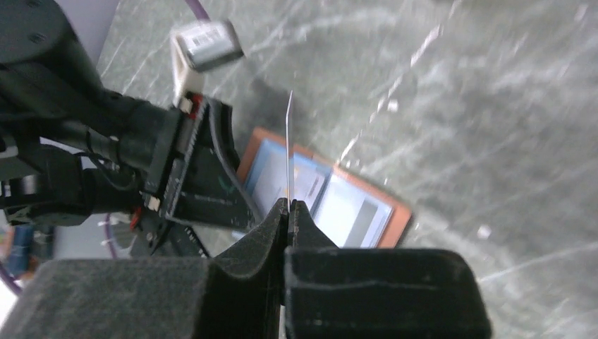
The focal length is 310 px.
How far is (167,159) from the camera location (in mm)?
234

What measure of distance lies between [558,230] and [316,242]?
17.7 cm

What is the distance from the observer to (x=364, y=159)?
0.256 metres

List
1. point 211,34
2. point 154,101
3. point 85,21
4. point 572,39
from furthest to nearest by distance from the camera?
point 85,21 → point 154,101 → point 211,34 → point 572,39

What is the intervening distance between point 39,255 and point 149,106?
2.010 ft

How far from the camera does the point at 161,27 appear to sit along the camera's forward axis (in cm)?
43.9

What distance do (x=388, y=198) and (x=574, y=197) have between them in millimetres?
113

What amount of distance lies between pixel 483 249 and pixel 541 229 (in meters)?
0.036

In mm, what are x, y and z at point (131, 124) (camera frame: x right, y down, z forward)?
(-136, -34, 240)

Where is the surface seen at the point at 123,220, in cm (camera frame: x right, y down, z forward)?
(-27.6, 8.0, 46.3)

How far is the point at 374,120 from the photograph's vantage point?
253 millimetres

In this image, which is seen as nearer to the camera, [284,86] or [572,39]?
[572,39]

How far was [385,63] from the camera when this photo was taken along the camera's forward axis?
24.9 cm

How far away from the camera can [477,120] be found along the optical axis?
0.211m

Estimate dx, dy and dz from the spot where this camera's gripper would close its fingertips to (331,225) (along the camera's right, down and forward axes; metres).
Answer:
(0.029, 0.031, 0.114)

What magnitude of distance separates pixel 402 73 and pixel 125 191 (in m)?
0.376

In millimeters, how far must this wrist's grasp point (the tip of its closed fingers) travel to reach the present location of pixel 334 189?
121

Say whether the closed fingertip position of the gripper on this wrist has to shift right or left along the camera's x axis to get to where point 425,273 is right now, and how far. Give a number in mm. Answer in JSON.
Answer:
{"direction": "right", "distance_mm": 19}

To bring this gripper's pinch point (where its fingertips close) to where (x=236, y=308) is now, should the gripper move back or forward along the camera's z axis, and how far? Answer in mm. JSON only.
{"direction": "back", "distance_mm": 101}

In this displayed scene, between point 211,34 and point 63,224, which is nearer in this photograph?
point 211,34

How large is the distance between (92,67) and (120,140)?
2.21 inches

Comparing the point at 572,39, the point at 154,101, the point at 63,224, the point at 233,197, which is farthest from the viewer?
the point at 154,101

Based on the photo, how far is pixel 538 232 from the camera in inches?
7.45

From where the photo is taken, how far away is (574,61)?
18.3 cm

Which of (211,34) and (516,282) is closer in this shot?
(516,282)

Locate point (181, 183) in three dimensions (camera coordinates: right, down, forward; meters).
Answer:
(-0.096, 0.012, 0.239)

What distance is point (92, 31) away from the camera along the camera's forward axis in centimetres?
53.4
